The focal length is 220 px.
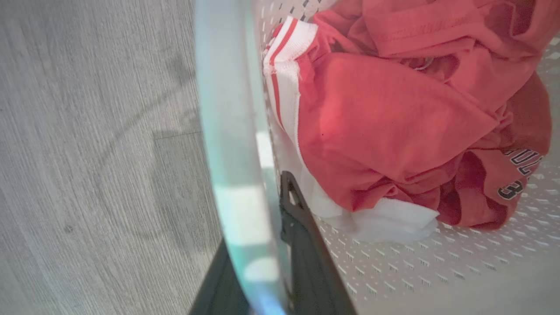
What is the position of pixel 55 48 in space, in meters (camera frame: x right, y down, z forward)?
(-0.211, -0.097, 0.190)

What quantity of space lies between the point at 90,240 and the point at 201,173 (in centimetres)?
15.2

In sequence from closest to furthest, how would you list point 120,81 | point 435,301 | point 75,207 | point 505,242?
1. point 435,301
2. point 505,242
3. point 120,81
4. point 75,207

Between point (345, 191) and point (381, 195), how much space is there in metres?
0.03

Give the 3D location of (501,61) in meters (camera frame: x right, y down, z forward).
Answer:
(0.161, -0.065, 0.147)

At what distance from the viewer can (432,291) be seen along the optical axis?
136 millimetres

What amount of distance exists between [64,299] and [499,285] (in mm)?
440

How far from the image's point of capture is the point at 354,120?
149 mm

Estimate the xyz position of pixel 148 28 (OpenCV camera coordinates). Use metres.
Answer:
(-0.121, -0.113, 0.194)

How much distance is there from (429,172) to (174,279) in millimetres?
291

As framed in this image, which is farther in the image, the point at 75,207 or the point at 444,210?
the point at 75,207

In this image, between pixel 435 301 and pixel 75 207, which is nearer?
pixel 435 301

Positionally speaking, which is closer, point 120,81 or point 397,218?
point 397,218

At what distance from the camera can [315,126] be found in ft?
0.47

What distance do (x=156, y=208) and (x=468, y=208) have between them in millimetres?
293

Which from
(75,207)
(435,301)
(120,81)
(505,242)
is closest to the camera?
(435,301)

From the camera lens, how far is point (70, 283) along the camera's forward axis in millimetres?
243

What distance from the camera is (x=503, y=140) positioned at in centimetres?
18.3

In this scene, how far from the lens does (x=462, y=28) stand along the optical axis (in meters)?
0.14

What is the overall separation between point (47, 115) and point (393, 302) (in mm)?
336

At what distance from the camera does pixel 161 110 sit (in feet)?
0.69

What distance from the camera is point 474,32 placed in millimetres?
135

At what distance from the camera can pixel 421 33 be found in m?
0.14
